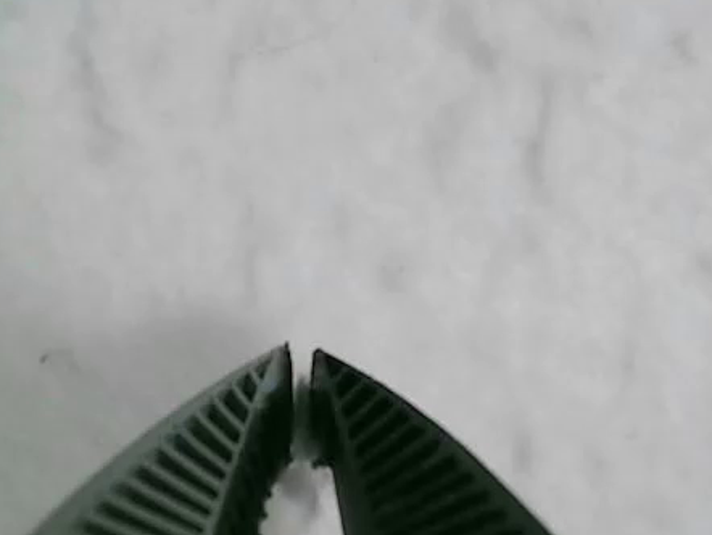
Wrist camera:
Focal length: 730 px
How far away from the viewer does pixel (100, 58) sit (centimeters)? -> 14.7
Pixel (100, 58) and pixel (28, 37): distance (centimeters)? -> 1.6
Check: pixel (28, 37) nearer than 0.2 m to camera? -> yes
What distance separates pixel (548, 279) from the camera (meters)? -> 0.143
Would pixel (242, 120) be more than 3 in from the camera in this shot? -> yes
